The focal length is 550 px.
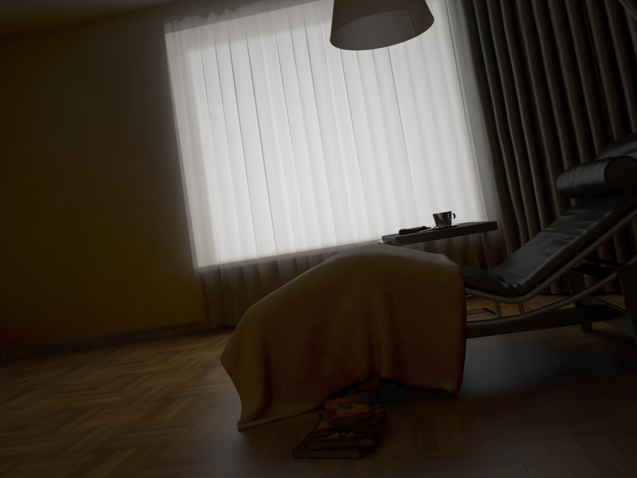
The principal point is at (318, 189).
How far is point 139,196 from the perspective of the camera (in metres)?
4.09

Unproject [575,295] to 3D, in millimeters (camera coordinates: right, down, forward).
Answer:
(857, 355, 1834)

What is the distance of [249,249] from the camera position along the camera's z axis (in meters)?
3.87

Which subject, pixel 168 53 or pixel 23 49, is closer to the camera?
pixel 168 53

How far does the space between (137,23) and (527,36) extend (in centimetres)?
278

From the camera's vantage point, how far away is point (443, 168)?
12.1 feet

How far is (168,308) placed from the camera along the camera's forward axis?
4.02 metres

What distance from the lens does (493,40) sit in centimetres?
347

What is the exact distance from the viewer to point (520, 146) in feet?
11.1

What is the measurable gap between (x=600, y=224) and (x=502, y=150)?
1690 millimetres

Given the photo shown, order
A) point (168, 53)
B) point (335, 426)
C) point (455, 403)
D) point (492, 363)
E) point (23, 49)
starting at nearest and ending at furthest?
point (335, 426), point (455, 403), point (492, 363), point (168, 53), point (23, 49)

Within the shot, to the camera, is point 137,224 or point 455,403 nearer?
point 455,403

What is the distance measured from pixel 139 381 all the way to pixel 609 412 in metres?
2.15

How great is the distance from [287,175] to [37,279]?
2.09 m

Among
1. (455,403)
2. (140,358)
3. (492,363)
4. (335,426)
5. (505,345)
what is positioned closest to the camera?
(335,426)

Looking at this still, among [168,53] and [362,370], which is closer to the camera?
[362,370]

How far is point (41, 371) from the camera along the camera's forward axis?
3479mm

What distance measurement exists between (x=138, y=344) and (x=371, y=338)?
2625 millimetres

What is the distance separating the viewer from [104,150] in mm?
4152

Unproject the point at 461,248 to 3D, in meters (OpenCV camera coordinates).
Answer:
(0.95, 0.39, 3.66)

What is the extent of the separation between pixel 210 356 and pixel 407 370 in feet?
5.23

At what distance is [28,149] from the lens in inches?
167

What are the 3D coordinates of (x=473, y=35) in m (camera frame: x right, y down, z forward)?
(1.01, -1.01, 3.59)
